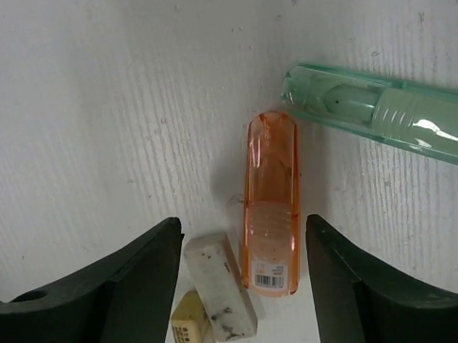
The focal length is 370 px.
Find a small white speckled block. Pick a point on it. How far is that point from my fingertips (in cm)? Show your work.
Where the fingertips would meet: pixel (243, 224), depth ≈ 14.9 cm
Small white speckled block: pixel (213, 268), depth ≈ 17.4 cm
Forward = object depth − fingertip depth = 17.4 − 14.9 = 2.5 cm
Right of the fingertips ≈ -1.5 cm
Down from the fingertips ≈ 2.4 cm
Total distance = √(forward² + right² + down²) = √(2.5² + (-1.5)² + 2.4²) = 3.8 cm
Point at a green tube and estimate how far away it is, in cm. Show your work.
Location: (456, 128)
Edge pixels: (385, 142), (400, 81)
Size in the image = √((400 − 385)² + (142 − 81)²) = 63 px
Real size ≈ 2.4 cm
Distance from the camera = focal length × real size / size in the image = 370 × 2.4 / 63 = 14.1 cm
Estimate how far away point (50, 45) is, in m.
0.159
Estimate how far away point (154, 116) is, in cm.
16.4
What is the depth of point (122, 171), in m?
0.174
